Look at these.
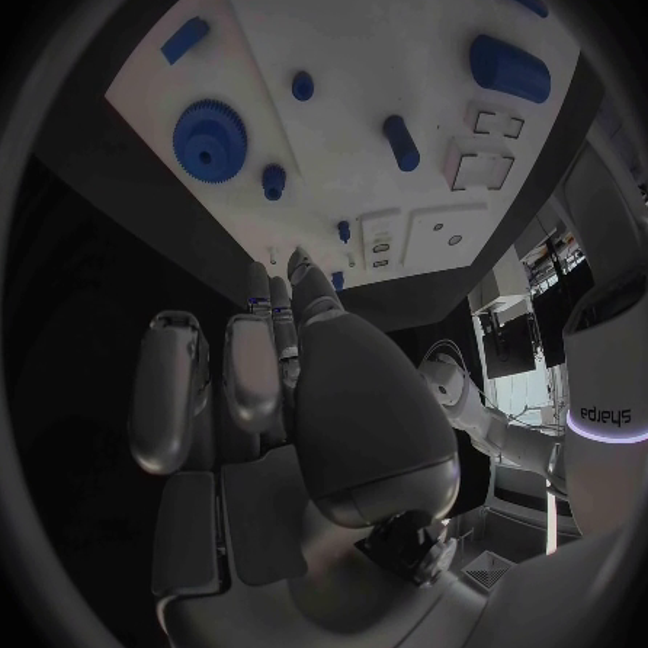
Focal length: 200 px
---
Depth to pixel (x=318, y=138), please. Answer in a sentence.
The depth of pixel (x=318, y=138) is 4.8 inches.
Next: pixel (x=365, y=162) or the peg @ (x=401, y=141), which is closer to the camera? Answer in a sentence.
Of pixel (x=365, y=162) and the peg @ (x=401, y=141), nearest the camera position is the peg @ (x=401, y=141).
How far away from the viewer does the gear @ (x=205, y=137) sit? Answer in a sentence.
The scene depth at the gear @ (x=205, y=137) is 3.8 inches.
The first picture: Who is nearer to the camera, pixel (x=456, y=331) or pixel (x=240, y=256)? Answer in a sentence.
Measured from the camera, the closer of pixel (x=456, y=331) and pixel (x=240, y=256) is pixel (x=240, y=256).
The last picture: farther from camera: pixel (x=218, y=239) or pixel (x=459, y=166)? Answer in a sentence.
Comparing pixel (x=459, y=166) and pixel (x=218, y=239), the more distant object is pixel (x=218, y=239).
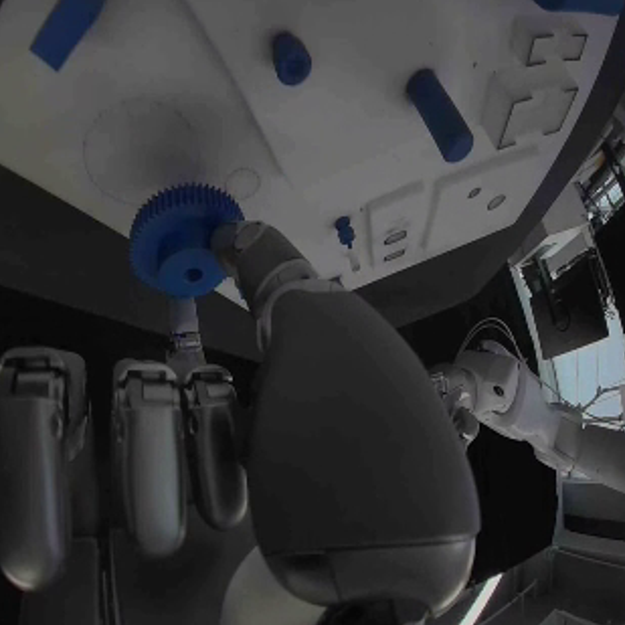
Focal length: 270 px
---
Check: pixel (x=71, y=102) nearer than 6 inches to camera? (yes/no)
Yes
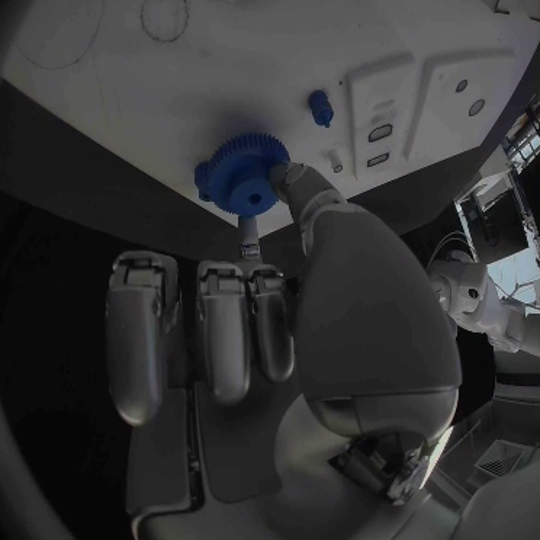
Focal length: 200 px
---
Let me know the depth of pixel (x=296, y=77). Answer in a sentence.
Relative to the camera, pixel (x=296, y=77) sits at a depth of 3.6 inches.
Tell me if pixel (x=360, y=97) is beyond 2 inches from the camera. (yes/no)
Yes
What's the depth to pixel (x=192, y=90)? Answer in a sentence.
Measured from the camera, pixel (x=192, y=90) is 3.5 inches away.
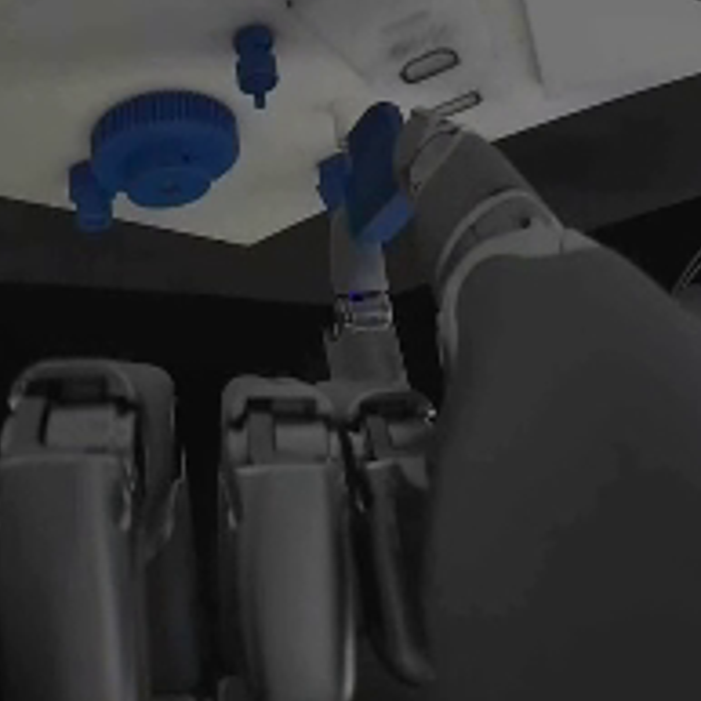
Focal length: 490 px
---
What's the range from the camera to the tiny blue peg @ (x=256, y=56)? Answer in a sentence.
The camera is separated from the tiny blue peg @ (x=256, y=56) by 5.9 inches.
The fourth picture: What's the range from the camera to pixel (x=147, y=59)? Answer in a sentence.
The estimated depth of pixel (x=147, y=59) from the camera is 5.9 inches.
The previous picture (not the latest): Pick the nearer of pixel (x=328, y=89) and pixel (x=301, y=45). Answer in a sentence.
Of pixel (x=301, y=45) and pixel (x=328, y=89), the one nearer the lens is pixel (x=301, y=45).
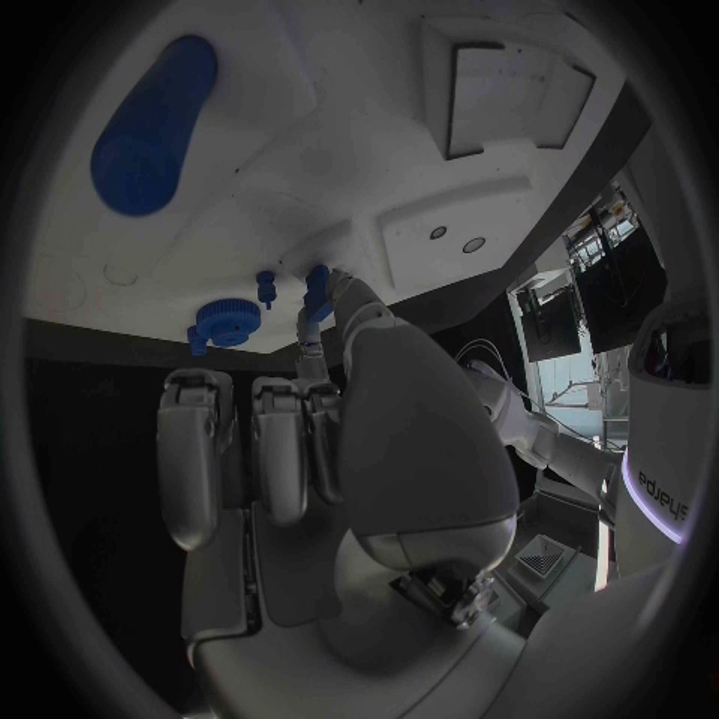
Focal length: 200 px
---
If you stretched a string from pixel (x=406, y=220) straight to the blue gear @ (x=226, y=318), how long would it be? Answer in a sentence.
The actual distance between pixel (x=406, y=220) and the blue gear @ (x=226, y=318) is close to 5.8 inches.
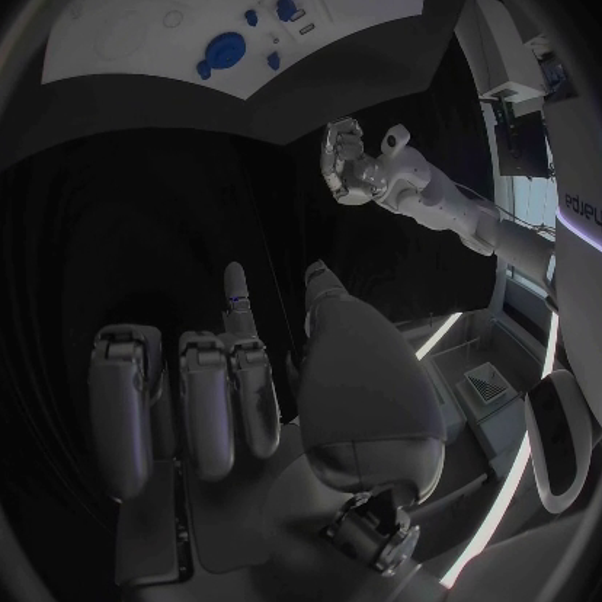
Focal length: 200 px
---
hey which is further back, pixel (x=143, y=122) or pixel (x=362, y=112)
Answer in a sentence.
Out of pixel (x=143, y=122) and pixel (x=362, y=112), the one further from the camera is pixel (x=362, y=112).
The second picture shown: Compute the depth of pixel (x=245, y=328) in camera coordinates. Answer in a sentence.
Pixel (x=245, y=328) lies at roughly 15.6 inches from the camera.
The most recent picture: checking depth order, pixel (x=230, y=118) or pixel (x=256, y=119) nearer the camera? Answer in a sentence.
Comparing pixel (x=230, y=118) and pixel (x=256, y=119), the smaller distance from the camera belongs to pixel (x=230, y=118).
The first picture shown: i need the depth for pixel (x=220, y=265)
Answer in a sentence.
Judging by eye, pixel (x=220, y=265) is 10.7 inches from the camera.
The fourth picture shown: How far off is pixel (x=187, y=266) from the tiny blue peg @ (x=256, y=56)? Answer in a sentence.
The Euclidean distance from the tiny blue peg @ (x=256, y=56) to pixel (x=187, y=266) measures 9.9 inches.
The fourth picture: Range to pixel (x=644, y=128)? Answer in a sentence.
Pixel (x=644, y=128) appears at a camera distance of 11.2 inches.
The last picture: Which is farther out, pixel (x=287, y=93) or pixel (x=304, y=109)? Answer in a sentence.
Of the pair pixel (x=287, y=93) and pixel (x=304, y=109), the one farther out is pixel (x=304, y=109).
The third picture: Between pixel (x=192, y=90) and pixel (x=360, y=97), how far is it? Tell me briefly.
Straight-line distance, pixel (x=360, y=97) to pixel (x=192, y=90): 4.2 inches.
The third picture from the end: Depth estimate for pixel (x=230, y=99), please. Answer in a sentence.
The camera sees pixel (x=230, y=99) at a depth of 7.3 inches.
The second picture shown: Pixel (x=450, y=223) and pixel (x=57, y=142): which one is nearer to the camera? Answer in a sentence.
Looking at pixel (x=450, y=223) and pixel (x=57, y=142), the camera sits closer to pixel (x=57, y=142).
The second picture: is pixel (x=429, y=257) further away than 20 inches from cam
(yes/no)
No
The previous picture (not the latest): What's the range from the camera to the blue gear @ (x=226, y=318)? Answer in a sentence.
Along the camera's viewing axis, the blue gear @ (x=226, y=318) is 5.7 inches out.
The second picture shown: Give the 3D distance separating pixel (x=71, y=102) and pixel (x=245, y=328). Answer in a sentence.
The real-world distance between pixel (x=71, y=102) and pixel (x=245, y=328) is approximately 13.4 inches.
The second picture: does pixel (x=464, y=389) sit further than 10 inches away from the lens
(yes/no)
Yes
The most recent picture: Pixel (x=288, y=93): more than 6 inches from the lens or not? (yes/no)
Yes
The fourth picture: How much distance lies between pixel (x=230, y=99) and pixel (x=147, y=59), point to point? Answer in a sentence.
From pixel (x=230, y=99) to pixel (x=147, y=59) it is 1.6 inches.
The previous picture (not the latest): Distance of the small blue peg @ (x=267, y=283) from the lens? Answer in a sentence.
Looking through the camera, the small blue peg @ (x=267, y=283) is about 5.2 inches away.
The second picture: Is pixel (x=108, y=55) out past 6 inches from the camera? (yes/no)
No
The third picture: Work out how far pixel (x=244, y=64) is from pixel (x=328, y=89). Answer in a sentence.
A straight line from pixel (x=244, y=64) to pixel (x=328, y=89) would be 2.3 inches long.
